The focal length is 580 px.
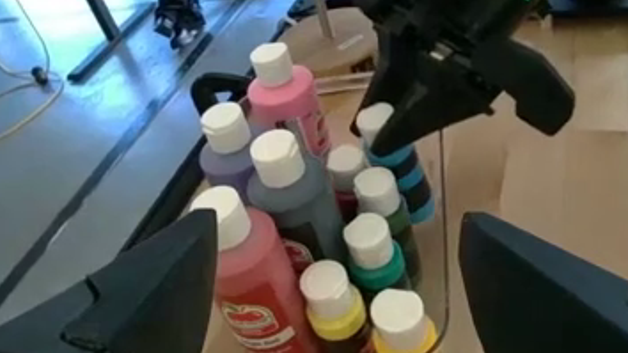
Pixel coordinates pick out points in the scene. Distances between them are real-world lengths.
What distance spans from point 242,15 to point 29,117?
1125mm

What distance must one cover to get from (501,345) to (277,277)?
0.231 metres

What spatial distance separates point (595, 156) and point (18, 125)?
2622 millimetres

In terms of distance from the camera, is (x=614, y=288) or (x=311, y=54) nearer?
(x=614, y=288)

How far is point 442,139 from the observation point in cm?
53.7

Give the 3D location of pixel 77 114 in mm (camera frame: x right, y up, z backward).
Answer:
(-1062, 278, -2500)

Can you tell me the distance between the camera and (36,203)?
2.083 meters

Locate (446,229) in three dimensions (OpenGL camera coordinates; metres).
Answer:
(0.103, -0.041, -0.463)

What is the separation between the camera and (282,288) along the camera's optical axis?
32.3 centimetres

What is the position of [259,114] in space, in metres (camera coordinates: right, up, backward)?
(-0.040, 0.045, -0.414)

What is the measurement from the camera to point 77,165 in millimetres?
2202

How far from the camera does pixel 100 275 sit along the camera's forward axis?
0.076 metres

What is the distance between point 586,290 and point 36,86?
311.5 cm

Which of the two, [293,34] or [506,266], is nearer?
[506,266]

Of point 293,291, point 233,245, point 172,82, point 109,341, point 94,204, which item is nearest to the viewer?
point 109,341

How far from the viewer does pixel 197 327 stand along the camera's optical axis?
0.094 m

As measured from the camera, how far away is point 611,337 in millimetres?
68

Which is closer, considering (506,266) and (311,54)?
(506,266)

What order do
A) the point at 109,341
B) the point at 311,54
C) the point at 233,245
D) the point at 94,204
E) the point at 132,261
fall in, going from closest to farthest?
1. the point at 109,341
2. the point at 132,261
3. the point at 233,245
4. the point at 311,54
5. the point at 94,204

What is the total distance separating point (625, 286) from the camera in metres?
0.077

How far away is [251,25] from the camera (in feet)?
8.813

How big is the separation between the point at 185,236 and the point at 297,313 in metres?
0.256

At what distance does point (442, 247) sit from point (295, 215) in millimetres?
168
